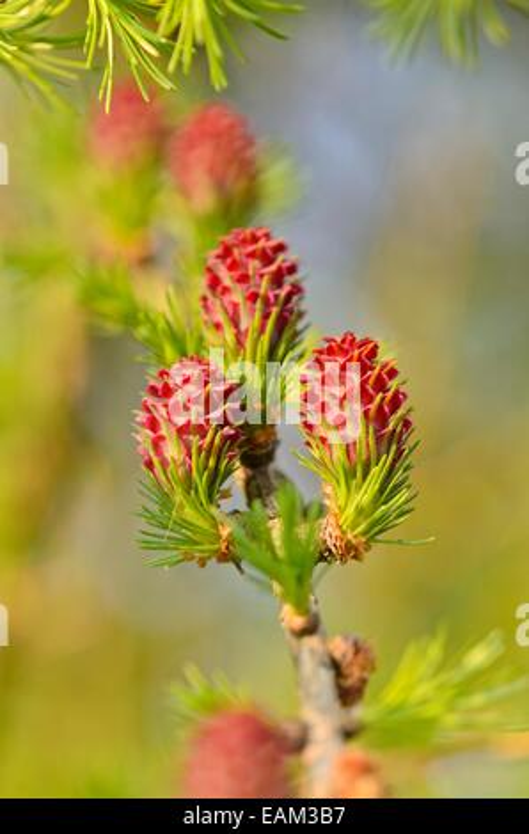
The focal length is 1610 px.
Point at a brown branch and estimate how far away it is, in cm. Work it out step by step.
Location: (304, 652)
Edges: (254, 453), (329, 794)
Apparent size = √((329 − 254)² + (794 − 453)²) = 349 px
Real size ≈ 3.6 cm
Depth = focal length × real size / apparent size = 1610 × 3.6 / 349 = 16.6 cm
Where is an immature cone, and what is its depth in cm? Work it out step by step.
Location: (357, 442)
Edges: (348, 332), (363, 556)
Apparent size = √((363 − 348)² + (556 − 332)²) = 225 px
Real size ≈ 2.4 cm
Depth = focal length × real size / apparent size = 1610 × 2.4 / 225 = 17.2 cm
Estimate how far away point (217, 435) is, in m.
0.175
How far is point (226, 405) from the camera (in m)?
0.177
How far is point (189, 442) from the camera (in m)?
0.174
